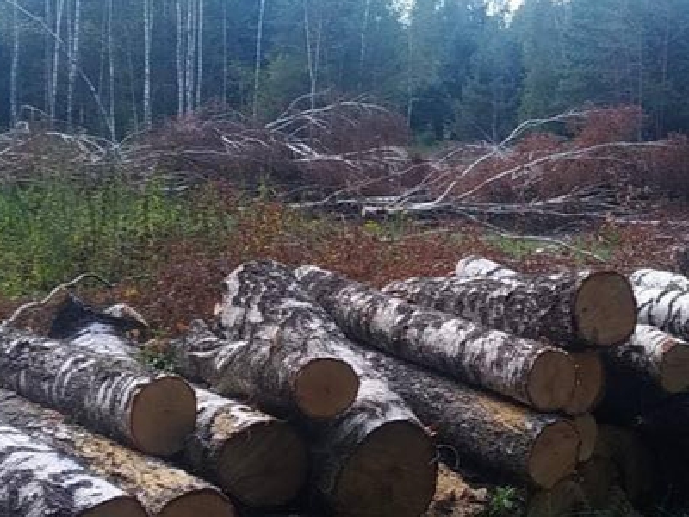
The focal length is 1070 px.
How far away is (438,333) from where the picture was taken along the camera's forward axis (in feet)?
15.3

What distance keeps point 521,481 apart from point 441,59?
39178 mm

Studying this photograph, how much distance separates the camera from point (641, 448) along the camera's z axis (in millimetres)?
4533

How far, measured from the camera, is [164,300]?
6.83 m

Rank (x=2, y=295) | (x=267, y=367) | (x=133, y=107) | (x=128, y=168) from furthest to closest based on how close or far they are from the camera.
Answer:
(x=133, y=107) → (x=128, y=168) → (x=2, y=295) → (x=267, y=367)

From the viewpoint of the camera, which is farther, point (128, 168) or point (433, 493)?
point (128, 168)

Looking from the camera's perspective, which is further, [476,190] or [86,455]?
[476,190]

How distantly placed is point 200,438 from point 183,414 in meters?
0.13

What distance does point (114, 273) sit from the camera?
8.00 metres

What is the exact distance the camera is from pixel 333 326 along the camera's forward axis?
4.91 m

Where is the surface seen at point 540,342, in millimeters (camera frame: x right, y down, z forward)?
(801, 341, 4298)

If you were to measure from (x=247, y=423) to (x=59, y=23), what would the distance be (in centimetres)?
2696

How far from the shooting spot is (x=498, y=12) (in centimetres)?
5203

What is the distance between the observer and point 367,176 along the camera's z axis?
46.4 feet

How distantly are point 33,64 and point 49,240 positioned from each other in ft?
83.1

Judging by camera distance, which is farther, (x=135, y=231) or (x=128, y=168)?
(x=128, y=168)

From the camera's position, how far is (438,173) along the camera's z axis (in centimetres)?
1432

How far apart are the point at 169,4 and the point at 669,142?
2126 cm

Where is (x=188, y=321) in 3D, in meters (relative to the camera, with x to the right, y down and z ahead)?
(-0.88, 0.36, 6.40)

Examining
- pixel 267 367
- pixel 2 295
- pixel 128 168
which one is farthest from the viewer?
pixel 128 168

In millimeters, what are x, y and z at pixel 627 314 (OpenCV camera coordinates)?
(1177, 234, 4321)

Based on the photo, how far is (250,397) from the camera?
4.13 meters

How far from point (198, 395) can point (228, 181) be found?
30.0ft
